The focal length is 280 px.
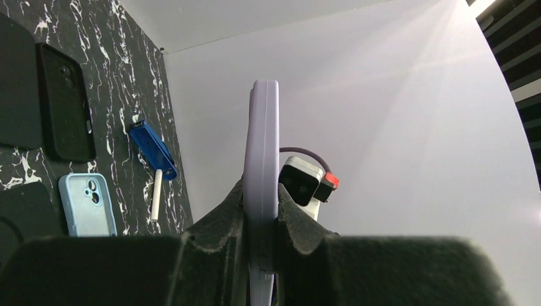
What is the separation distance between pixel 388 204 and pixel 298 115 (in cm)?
36.5

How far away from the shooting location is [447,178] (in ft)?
2.529

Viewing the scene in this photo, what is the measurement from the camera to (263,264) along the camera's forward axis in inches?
4.10

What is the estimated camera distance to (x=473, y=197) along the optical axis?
29.91 inches

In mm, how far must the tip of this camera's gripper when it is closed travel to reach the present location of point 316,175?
149

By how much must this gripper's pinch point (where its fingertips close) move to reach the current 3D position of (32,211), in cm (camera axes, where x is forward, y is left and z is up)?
(12.3, 23.1, -3.9)

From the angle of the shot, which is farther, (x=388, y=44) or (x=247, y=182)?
(x=388, y=44)

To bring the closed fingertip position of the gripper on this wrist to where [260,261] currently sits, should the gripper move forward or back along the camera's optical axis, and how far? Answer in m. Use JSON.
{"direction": "back", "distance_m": 0.046}

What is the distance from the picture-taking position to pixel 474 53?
0.825 metres

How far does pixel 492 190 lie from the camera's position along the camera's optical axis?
2.491 feet

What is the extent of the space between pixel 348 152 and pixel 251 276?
2.435 ft

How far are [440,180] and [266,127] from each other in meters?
0.830

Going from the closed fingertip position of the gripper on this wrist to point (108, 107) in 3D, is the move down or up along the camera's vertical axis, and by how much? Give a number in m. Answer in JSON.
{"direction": "up", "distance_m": 0.101}

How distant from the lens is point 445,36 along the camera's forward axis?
838 millimetres

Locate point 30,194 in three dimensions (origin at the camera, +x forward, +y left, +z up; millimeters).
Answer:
(274, 237, -39)

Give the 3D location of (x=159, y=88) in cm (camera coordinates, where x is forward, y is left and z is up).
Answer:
(75.0, 28.9, 18.2)

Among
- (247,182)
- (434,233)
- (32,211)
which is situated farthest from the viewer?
(434,233)

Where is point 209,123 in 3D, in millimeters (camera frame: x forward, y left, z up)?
(845, 171, 99)

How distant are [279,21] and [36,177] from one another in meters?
0.782

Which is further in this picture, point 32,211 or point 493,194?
point 493,194

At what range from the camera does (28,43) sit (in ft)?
1.047

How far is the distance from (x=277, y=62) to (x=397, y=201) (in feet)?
1.788

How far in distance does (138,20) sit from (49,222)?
2.004 ft

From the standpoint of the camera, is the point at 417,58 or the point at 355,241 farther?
the point at 417,58

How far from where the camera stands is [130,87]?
57.4 centimetres

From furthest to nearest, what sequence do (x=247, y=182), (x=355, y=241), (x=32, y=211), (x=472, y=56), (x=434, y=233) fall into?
(x=472, y=56), (x=434, y=233), (x=32, y=211), (x=247, y=182), (x=355, y=241)

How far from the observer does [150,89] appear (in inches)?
26.98
